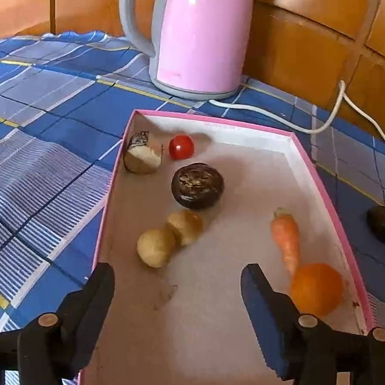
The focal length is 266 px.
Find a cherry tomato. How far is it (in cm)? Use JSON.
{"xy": [181, 146], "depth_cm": 24.8}
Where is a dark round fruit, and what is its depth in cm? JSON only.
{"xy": [197, 185], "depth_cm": 20.8}
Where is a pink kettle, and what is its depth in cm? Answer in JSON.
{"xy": [200, 18], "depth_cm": 27.9}
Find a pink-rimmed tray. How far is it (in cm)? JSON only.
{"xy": [236, 184], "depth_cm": 24.6}
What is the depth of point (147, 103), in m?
0.339
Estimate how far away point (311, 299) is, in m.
0.146
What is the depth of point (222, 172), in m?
0.255
